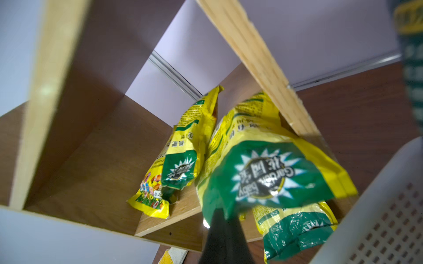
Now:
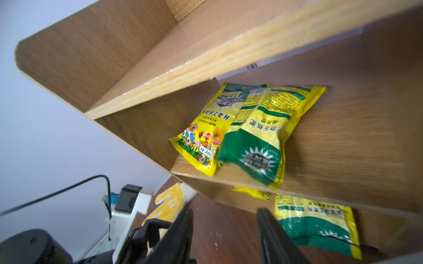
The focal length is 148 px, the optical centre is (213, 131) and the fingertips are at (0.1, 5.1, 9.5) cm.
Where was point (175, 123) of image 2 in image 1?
[131, 181]
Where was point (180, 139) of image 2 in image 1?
[140, 196]
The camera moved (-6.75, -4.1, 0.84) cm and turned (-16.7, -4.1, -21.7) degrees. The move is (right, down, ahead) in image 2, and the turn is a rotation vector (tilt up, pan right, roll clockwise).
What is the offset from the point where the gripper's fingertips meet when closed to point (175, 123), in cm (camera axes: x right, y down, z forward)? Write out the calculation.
In image 1: (131, 181)
Lens distortion: small
With the camera's turn undone = (131, 181) rotated by (16.7, 4.1, 21.7) degrees = (142, 107)
Parallax in x = 142 - 175 = -33 px
Pixels from centre = 142 - 213 = -71 px
Depth = (focal length * move right - pixels from centre * move ahead) / parallax = (148 * (-6.75) - (-71) * 0.84) / (-33) = (-999 - (-59.64)) / (-33) = -939.36 / (-33) = 28.5 cm
Right of the camera = (x - centre x) * depth / focal length = (175 - 213) * 28.5 / 148 = -7.3 cm
Down from the camera = (y - centre y) * depth / focal length = (123 - 131) * 28.5 / 148 = -1.5 cm
Offset = (right, down, depth) - fingertips = (-7.3, -1.5, 28.5) - (0.1, 5.1, 9.5) = (-7.4, -6.6, 19.0) cm
Is that point where the fingertips would close? no
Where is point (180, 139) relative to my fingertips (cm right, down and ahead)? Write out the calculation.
In image 1: (140, 196)
Lens distortion: small
With the camera's turn undone = (140, 196) rotated by (16.7, 4.1, 21.7) degrees = (147, 123)
Parallax in x = 147 - 180 = -33 px
Pixels from centre = 147 - 213 = -66 px
Depth = (focal length * move right - pixels from centre * move ahead) / parallax = (148 * (-6.75) - (-66) * 0.84) / (-33) = (-999 - (-55.44)) / (-33) = -943.56 / (-33) = 28.6 cm
Right of the camera = (x - centre x) * depth / focal length = (180 - 213) * 28.6 / 148 = -6.4 cm
Down from the camera = (y - centre y) * depth / focal length = (139 - 131) * 28.6 / 148 = 1.5 cm
Offset = (right, down, depth) - fingertips = (-6.4, 1.5, 28.6) - (0.1, 5.1, 9.5) = (-6.5, -3.6, 19.1) cm
Is that point where the fingertips would close? no
